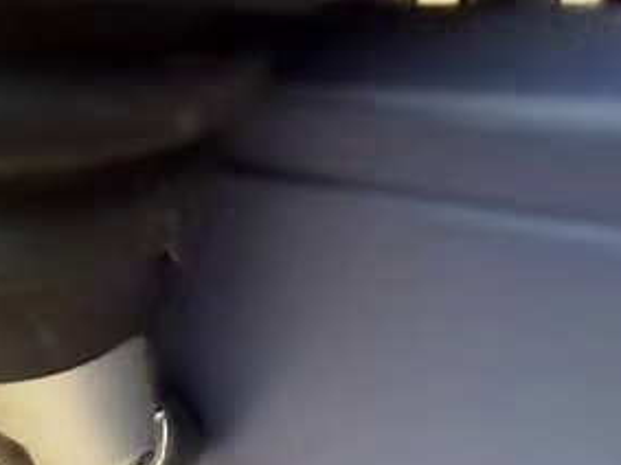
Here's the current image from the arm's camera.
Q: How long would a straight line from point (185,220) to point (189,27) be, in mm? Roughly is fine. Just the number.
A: 25
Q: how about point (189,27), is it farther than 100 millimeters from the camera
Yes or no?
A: no
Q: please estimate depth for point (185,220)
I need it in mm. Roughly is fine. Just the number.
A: 81
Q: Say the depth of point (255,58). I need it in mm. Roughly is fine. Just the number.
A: 70
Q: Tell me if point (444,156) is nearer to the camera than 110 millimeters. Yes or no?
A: yes
